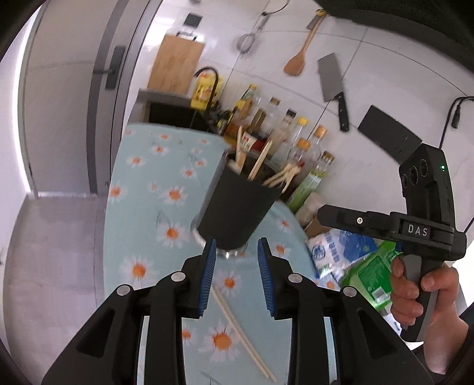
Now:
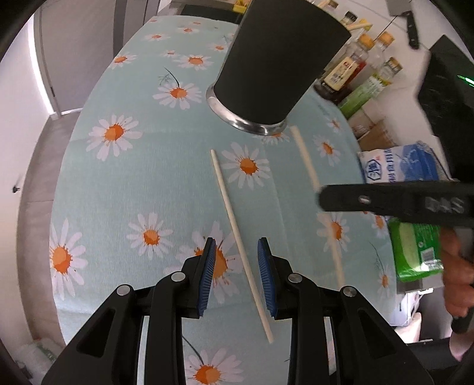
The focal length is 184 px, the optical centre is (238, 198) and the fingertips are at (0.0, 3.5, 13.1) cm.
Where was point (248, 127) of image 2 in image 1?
[224, 256]
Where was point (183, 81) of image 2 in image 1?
[172, 220]
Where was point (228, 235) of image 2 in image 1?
[228, 324]
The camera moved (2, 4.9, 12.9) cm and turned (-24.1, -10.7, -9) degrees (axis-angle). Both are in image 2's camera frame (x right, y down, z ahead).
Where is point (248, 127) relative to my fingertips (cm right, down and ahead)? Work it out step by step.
Match in image 1: (224, 256)
Lens distortion: too large to triangulate
Estimated depth ≈ 20.8 cm
Right of the camera ≈ 1.2 cm
Down from the camera ≈ -8.5 cm
From the fingertips = (right, down, depth) - fingertips = (1.2, -8.5, 20.8) - (0.0, 3.5, 13.1) = (1.2, -12.0, 7.7) cm
Between the fingers? no
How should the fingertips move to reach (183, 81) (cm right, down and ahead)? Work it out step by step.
Match in image 1: (172, 220)
Lens distortion: too large to triangulate
Estimated depth ≈ 21.1 cm
Right of the camera ≈ -7.7 cm
Down from the camera ≈ -16.4 cm
From the fingertips = (right, down, depth) - fingertips = (-7.7, -16.4, 21.1) - (0.0, 3.5, 13.1) = (-7.7, -19.9, 8.0) cm
Between the fingers? no
